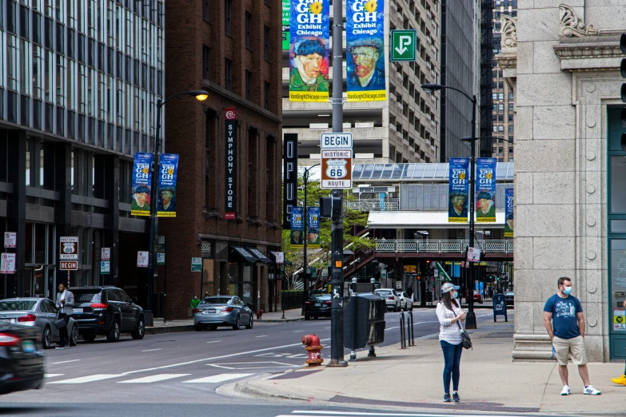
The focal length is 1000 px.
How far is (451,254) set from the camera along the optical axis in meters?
77.8

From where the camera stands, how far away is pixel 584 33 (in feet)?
63.4

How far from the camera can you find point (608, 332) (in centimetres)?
1894

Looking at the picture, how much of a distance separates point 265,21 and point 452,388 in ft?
170

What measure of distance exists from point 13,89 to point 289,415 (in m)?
27.7

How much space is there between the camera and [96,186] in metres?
45.8

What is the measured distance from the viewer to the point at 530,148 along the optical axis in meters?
19.5

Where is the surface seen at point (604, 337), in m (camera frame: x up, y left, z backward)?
(-2.45, -5.52, -18.91)

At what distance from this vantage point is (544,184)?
1941cm

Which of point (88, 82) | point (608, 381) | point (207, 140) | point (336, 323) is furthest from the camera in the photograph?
point (207, 140)

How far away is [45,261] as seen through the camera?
134ft

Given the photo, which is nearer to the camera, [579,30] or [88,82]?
[579,30]

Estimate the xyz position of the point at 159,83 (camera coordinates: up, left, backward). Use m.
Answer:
(6.38, 7.83, -50.84)

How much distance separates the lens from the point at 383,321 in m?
23.0

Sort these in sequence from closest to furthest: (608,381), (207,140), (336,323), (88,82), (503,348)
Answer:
(608,381) < (336,323) < (503,348) < (88,82) < (207,140)

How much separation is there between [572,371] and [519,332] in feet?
7.15

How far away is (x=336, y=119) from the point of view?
19.3 m

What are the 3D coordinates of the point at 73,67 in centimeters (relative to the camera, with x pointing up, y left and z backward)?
(595, 1008, -4203)

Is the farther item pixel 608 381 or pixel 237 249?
pixel 237 249

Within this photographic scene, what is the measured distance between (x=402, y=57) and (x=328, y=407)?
11.0 m

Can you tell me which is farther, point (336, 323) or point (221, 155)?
point (221, 155)

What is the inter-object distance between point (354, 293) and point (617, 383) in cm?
777

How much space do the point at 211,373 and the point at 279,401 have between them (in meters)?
5.36
